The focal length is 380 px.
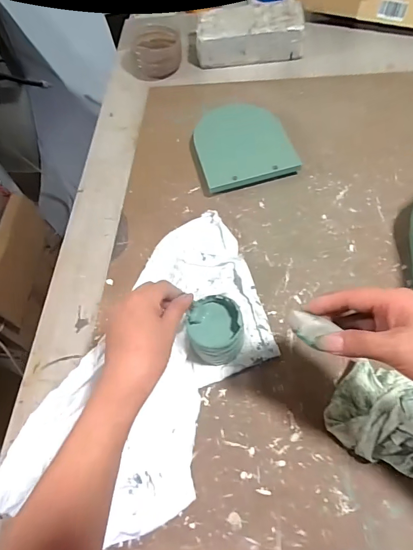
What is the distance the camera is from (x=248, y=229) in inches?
22.31

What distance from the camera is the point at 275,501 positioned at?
390 millimetres

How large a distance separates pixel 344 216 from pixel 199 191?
22.8 centimetres

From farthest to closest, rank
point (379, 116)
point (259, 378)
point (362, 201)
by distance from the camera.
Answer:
point (379, 116)
point (362, 201)
point (259, 378)

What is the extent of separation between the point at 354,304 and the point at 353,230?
0.275 m

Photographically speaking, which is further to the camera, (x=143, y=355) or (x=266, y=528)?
(x=266, y=528)

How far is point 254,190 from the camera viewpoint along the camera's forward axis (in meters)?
0.609

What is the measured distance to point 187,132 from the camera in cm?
69.0

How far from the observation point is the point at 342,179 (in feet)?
1.973

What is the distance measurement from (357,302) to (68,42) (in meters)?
1.227

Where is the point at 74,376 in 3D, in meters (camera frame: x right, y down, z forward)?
(-0.158, 0.122, 0.455)

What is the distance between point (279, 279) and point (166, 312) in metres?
0.202

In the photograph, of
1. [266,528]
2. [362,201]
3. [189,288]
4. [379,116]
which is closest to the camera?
[266,528]

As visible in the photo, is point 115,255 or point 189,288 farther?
point 115,255

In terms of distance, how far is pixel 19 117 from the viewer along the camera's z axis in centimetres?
154.1

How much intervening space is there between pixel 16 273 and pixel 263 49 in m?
1.069

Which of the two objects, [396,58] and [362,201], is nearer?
[362,201]

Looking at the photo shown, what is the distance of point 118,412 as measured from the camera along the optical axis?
12.26 inches

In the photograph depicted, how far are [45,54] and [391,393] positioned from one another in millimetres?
1298

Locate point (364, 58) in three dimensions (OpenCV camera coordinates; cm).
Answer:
(30.6, -41.9, 73.6)

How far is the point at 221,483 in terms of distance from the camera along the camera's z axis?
0.405 m

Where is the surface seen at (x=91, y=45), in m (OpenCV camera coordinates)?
(-0.348, -0.696, 1.152)

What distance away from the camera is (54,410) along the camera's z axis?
44.5 centimetres
